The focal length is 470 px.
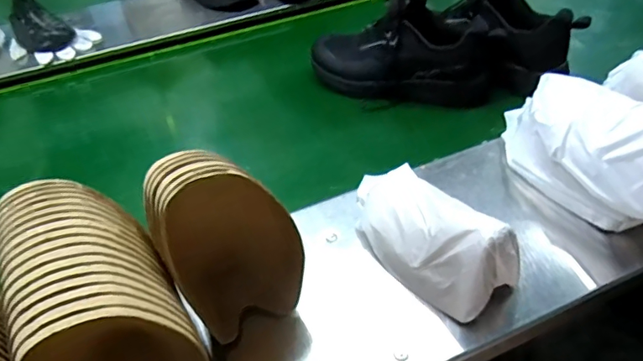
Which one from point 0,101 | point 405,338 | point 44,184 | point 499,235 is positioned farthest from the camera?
point 0,101

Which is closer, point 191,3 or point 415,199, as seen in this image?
point 415,199

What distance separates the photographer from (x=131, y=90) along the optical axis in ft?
2.766

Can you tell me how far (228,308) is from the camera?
0.455 m

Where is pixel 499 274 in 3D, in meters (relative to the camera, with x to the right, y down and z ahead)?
(0.158, 0.084, 0.420)

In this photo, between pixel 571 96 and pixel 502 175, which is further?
pixel 502 175

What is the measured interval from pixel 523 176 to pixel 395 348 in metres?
0.256

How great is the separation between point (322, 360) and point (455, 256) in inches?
8.73

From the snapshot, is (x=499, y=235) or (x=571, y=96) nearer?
(x=499, y=235)

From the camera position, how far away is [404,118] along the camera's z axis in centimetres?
73.1

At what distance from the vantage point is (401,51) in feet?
2.314

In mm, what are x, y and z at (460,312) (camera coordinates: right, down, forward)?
(129, 123, 439)

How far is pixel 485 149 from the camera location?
24.53 inches

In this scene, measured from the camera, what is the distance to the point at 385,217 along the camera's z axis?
0.500 meters

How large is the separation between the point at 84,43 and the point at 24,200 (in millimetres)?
659

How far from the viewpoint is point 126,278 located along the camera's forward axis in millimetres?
313

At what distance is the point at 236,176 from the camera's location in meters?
0.363

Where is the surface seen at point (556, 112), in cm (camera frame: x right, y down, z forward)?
(26.7, -7.8, 53.8)

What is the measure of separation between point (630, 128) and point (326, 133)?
39.9cm

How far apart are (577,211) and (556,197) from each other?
0.027m

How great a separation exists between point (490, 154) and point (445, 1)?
581 millimetres

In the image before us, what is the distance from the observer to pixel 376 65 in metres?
0.736

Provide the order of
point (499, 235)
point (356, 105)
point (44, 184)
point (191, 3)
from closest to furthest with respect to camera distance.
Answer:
point (44, 184)
point (499, 235)
point (356, 105)
point (191, 3)
